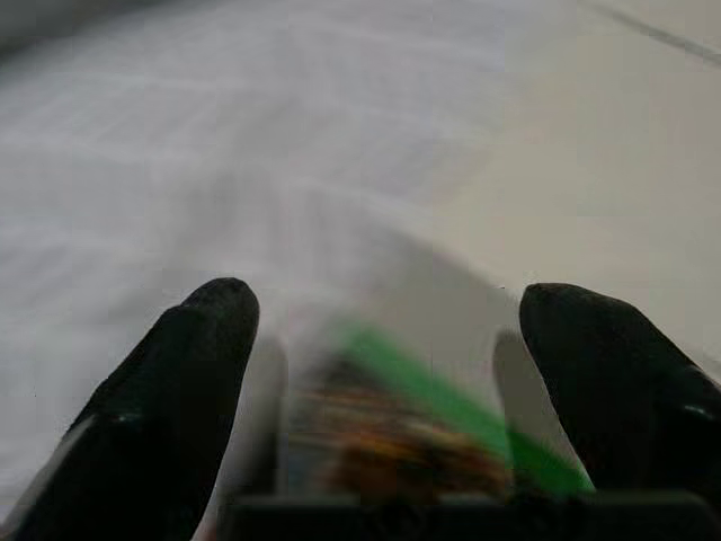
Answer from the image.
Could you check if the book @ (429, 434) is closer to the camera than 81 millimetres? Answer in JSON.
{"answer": false}

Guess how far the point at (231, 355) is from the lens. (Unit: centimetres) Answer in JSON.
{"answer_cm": 8.4}

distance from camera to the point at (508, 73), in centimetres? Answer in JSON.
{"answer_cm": 16.7}

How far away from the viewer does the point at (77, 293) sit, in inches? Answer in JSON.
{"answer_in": 5.8}

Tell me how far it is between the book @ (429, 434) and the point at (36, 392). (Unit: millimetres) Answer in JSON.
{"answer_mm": 119}

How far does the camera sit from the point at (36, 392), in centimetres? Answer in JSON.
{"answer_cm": 13.8}

